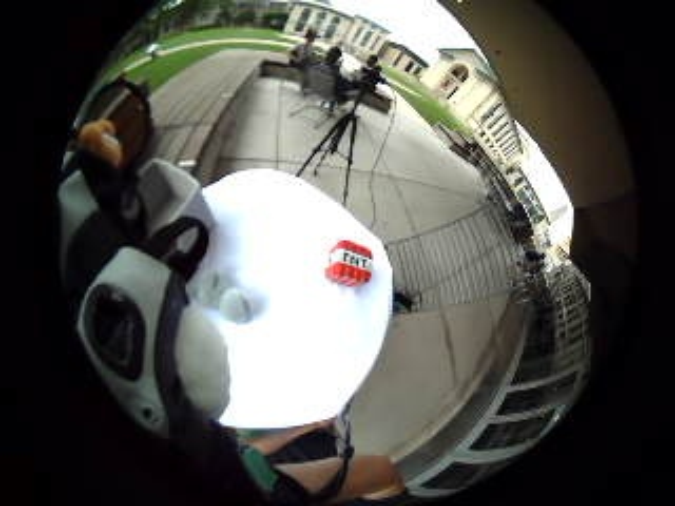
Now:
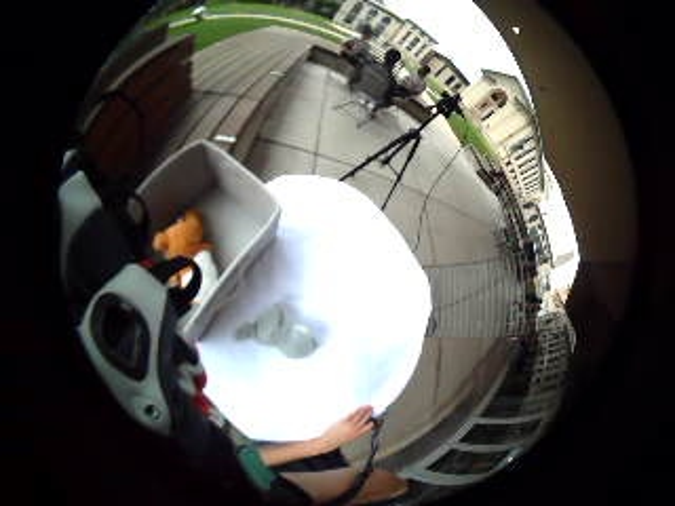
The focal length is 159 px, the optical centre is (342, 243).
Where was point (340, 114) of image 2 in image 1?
[297, 120]
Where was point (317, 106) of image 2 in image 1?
[274, 117]
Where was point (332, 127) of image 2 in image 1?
[290, 133]
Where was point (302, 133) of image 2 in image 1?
[262, 145]
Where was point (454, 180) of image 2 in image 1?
[426, 159]
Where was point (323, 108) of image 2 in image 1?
[280, 118]
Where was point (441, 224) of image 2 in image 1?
[418, 202]
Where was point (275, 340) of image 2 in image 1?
[212, 310]
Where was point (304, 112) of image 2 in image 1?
[263, 126]
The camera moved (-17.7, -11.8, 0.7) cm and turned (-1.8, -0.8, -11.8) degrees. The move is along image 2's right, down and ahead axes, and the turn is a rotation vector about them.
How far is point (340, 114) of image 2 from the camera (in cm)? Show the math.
In image 1: (297, 120)
Lens distortion: too large to triangulate
Depth by eye ≈ 155.0 cm
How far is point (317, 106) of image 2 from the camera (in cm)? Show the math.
In image 1: (274, 117)
Lens distortion: too large to triangulate
Depth by eye ≈ 147.6 cm
